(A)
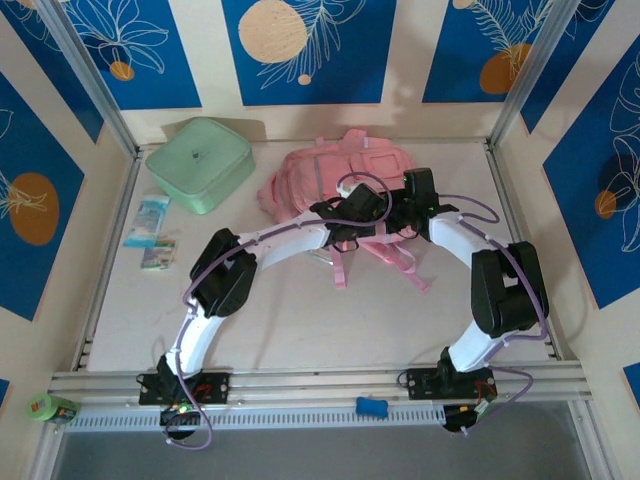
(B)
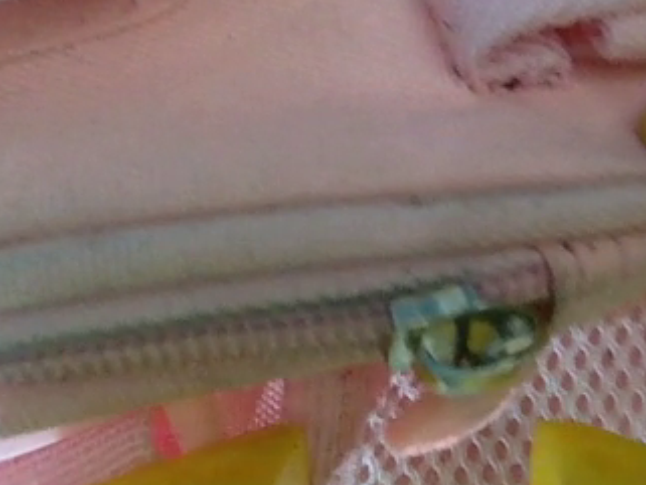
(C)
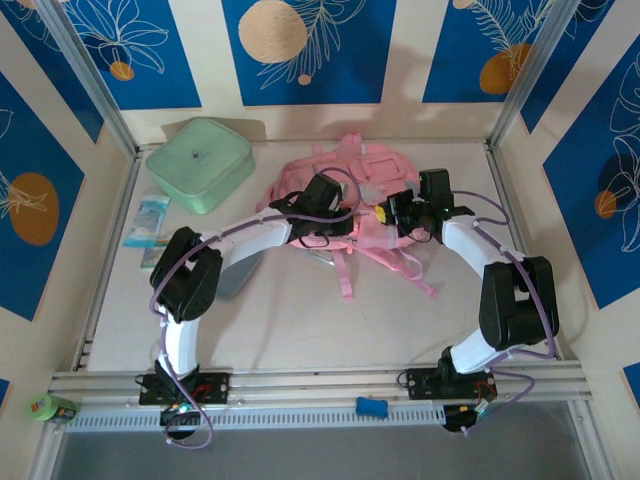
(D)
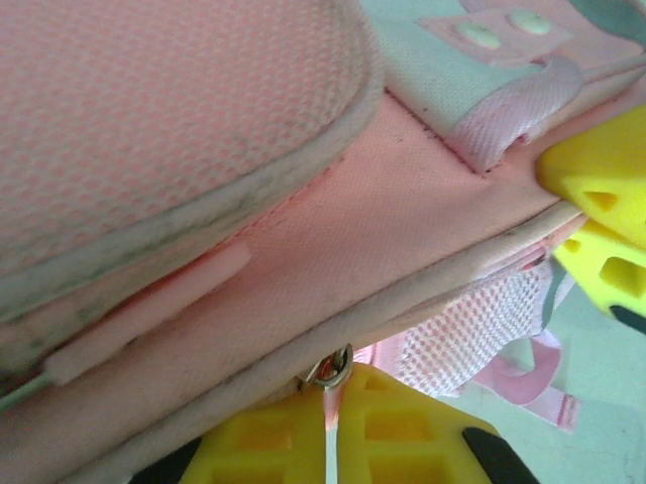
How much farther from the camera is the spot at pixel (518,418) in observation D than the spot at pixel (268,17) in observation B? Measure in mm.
192 mm
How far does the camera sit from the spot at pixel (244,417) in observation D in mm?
68 mm
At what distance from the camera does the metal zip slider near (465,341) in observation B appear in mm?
69 mm
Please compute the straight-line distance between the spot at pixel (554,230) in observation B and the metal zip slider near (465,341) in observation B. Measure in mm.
13 mm
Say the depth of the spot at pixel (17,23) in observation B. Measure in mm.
72 mm
